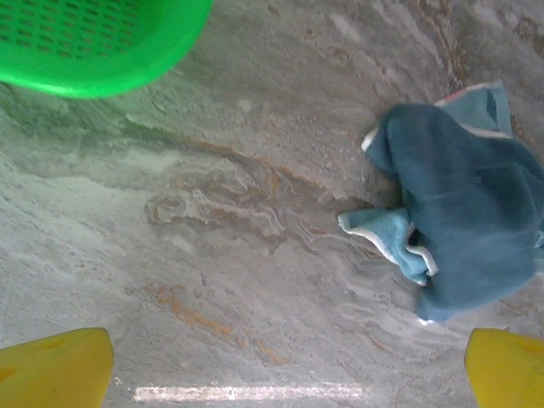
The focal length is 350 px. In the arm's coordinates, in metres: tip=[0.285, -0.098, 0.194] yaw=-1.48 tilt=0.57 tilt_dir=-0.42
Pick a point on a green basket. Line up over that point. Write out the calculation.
Green basket: at (74, 48)
Spot straight below the gripper: (216, 274)
Gap right in the picture: about -0.096 m
Gap up in the picture: about 0.154 m
Picture right, in the arm's axes = (cos(yaw), sin(yaw)) = (cos(-1.48), sin(-1.48)) = (0.091, -0.996)
Picture up, in the arm's axes = (-sin(yaw), cos(yaw)) = (0.996, 0.091)
Move = gap right * picture right + gap up * picture up = -0.096 * (0.091, -0.996) + 0.154 * (0.996, 0.091) = (0.145, 0.110) m
Target = tip + move = (0.285, -0.098) + (0.145, 0.110) = (0.430, 0.012) m
Length of the move = sqrt(0.145^2 + 0.110^2) = 0.182 m
Lined up before moving (within 0.02 m)? 0.182 >= 0.02, so no
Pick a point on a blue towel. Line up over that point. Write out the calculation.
Blue towel: at (475, 228)
Spot straight below the gripper: (216, 274)
Gap right in the picture: about 0.167 m
Gap up in the picture: about 0.033 m
Picture right, in the arm's axes = (cos(yaw), sin(yaw)) = (cos(-1.48), sin(-1.48)) = (0.091, -0.996)
Picture up, in the arm's axes = (-sin(yaw), cos(yaw)) = (0.996, 0.091)
Move = gap right * picture right + gap up * picture up = 0.167 * (0.091, -0.996) + 0.033 * (0.996, 0.091) = (0.048, -0.163) m
Target = tip + move = (0.285, -0.098) + (0.048, -0.163) = (0.333, -0.261) m
Length of the move = sqrt(0.048^2 + (-0.163)^2) = 0.170 m
Lined up before moving (within 0.02 m)? 0.170 >= 0.02, so no
